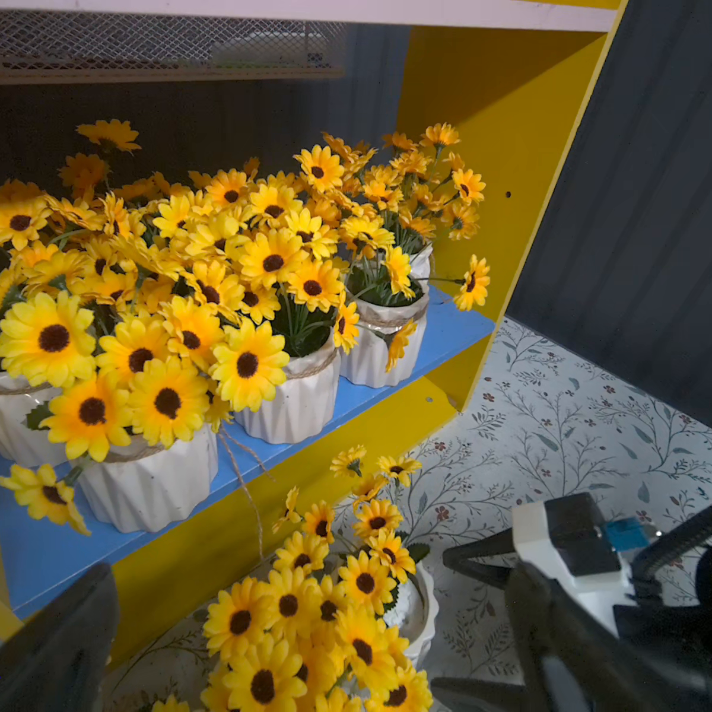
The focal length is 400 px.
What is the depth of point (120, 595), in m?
0.350
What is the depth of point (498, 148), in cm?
39.8
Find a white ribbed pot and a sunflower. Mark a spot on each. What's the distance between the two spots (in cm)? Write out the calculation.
White ribbed pot: at (146, 488), depth ≈ 23.4 cm
Sunflower: at (47, 345), depth ≈ 16.3 cm
Gap across the image ≈ 7.8 cm
Depth gap = 23.4 − 16.3 = 7.1 cm
Total distance = √(gap across the image² + depth gap²) = √(7.8² + 7.1²) = 10.5 cm
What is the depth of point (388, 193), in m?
0.325
